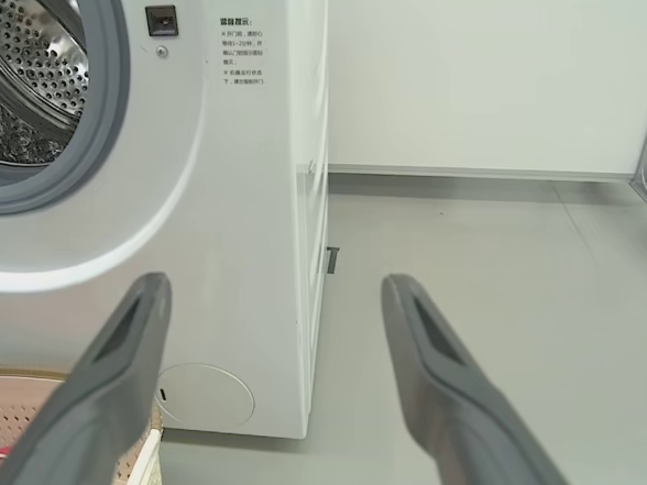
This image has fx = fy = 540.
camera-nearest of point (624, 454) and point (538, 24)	Point (624, 454)
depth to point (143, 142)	41.2cm
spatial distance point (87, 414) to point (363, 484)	56.0cm
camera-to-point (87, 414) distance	6.8cm
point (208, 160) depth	39.8cm
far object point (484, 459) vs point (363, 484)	Point (363, 484)
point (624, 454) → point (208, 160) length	55.0cm
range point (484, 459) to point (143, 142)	39.3cm
